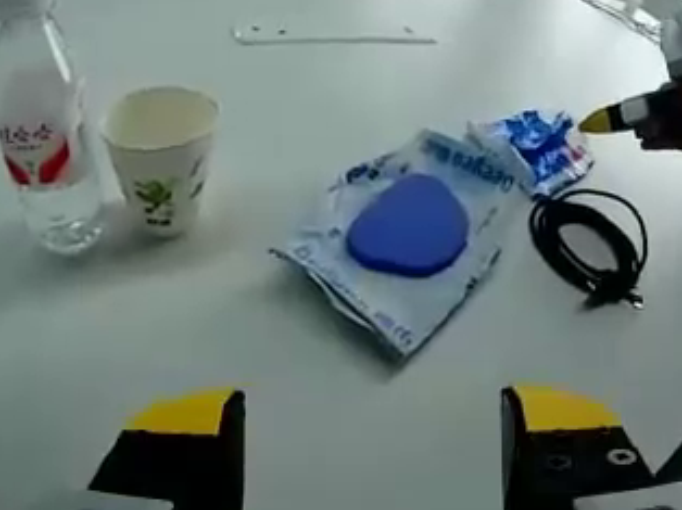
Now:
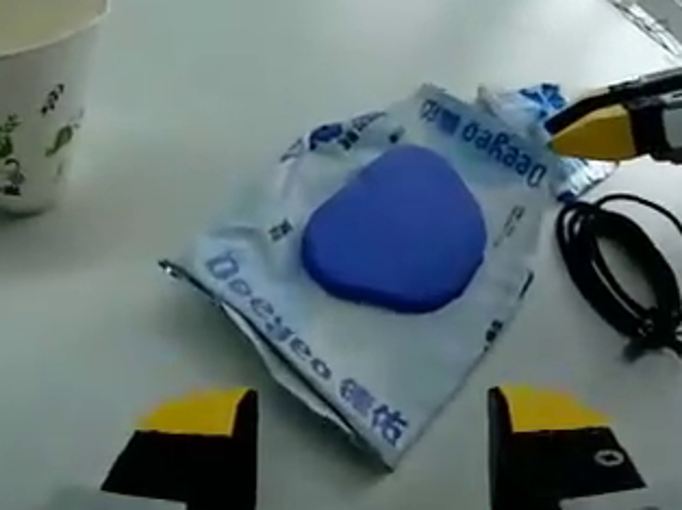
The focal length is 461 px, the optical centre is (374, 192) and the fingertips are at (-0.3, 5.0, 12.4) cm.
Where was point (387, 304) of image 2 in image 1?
[401, 272]
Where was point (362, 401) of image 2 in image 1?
[387, 323]
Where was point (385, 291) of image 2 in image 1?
[400, 264]
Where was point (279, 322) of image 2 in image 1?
[337, 279]
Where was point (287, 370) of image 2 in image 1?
[344, 303]
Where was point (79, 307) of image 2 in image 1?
[216, 284]
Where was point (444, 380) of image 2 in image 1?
[438, 311]
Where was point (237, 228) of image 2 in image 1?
[308, 232]
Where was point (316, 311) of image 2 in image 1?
[358, 275]
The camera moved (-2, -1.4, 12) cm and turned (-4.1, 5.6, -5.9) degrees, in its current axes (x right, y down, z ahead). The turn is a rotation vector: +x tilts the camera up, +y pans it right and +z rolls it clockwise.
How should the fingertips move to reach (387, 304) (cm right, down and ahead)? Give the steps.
Match in image 1: (401, 272)
Lens distortion: small
Corrected for the turn = (401, 272) rotated by (4.1, -5.6, 5.9) degrees = (349, 238)
Parallax in y = 238 - 304 = -66 px
Pixels from centre = 238 - 192 = 46 px
Depth = (focal length * move down - pixels from centre * move ahead) / parallax = (461 * (-1.4) - 46 * 12) / (-66) = (-645.4 - 552) / (-66) = -1197.4 / (-66) = 18.1 cm
Right of the camera ~ 0.6 cm
Down from the camera ~ 4.6 cm
From the fingertips = (right, down, depth) - fingertips = (0.6, 4.6, 18.1) - (-0.3, 5.0, 12.4) = (0.9, -0.4, 5.7) cm
Between the fingers? no
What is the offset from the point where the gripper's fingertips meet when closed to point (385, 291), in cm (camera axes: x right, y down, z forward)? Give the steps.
Match in image 1: (400, 264)
Lens distortion: small
Corrected for the turn = (400, 264) rotated by (4.1, -5.6, 5.9) degrees = (349, 231)
Parallax in y = 231 - 291 = -60 px
Pixels from centre = 231 - 192 = 39 px
Depth = (focal length * move down - pixels from centre * move ahead) / parallax = (461 * (-1.4) - 39 * 12) / (-60) = (-645.4 - 468) / (-60) = -1113.4 / (-60) = 18.6 cm
Right of the camera = (x - centre x) * depth / focal length = (385 - 374) * 18.6 / 461 = 0.4 cm
Down from the camera = (y - centre y) * depth / focal length = (291 - 192) * 18.6 / 461 = 4.0 cm
From the fingertips = (right, down, depth) - fingertips = (0.4, 4.0, 18.6) - (-0.3, 5.0, 12.4) = (0.7, -1.0, 6.2) cm
Between the fingers? no
